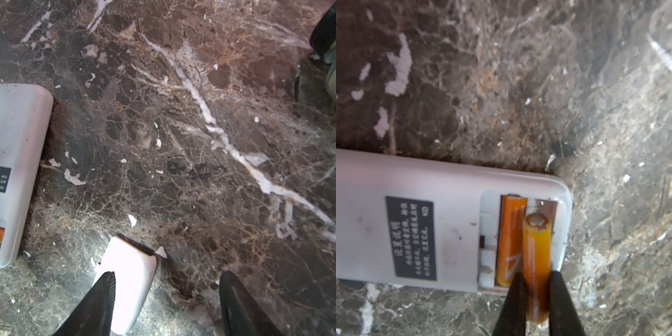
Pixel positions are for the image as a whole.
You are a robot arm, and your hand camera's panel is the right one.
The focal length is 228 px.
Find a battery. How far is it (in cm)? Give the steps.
Pixel: (537, 263)
Edge pixels: (535, 323), (537, 212)
Apparent span = √((537 − 535)² + (323 − 212)²) = 111 px
Actual span ≈ 4.3 cm
Distance from the camera = focal length × actual span / apparent span = 228 × 4.3 / 111 = 8.8 cm
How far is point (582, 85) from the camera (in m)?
0.086
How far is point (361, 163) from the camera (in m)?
0.083
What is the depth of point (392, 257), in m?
0.092
